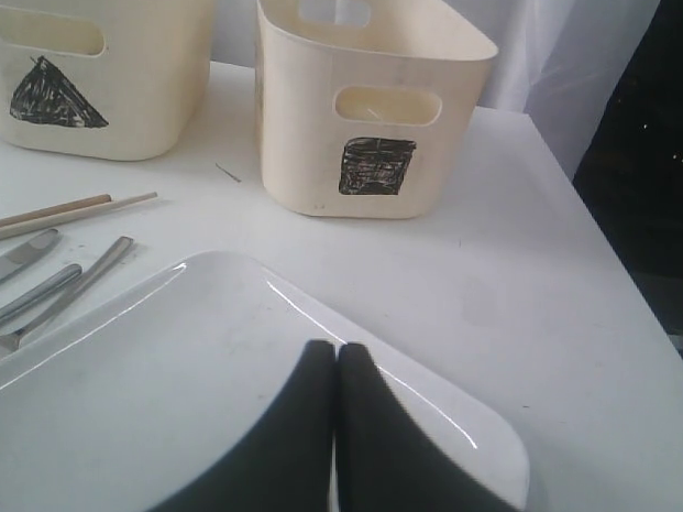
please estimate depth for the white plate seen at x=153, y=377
11.3 inches
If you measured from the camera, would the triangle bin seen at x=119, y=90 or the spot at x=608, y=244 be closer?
the triangle bin seen at x=119, y=90
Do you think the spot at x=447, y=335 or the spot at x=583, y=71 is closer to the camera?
the spot at x=447, y=335
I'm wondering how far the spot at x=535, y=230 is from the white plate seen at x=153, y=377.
13.1 inches
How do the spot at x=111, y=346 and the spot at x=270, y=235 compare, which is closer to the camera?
the spot at x=111, y=346
